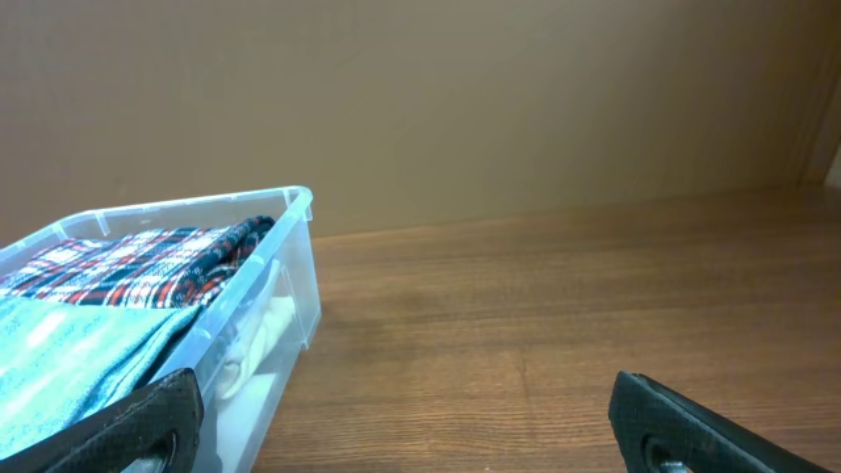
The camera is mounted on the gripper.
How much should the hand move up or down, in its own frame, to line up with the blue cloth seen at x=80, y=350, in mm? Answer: 80 mm down
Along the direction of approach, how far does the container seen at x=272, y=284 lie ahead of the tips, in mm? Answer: approximately 209 mm
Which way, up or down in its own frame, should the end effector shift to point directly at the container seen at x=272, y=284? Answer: down
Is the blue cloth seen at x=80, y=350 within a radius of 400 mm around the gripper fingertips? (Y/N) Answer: Y
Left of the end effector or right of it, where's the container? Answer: left
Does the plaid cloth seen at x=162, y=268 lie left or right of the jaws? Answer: left
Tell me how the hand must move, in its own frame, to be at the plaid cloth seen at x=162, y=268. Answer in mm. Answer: 193 mm left, 84 mm down and 206 mm forward
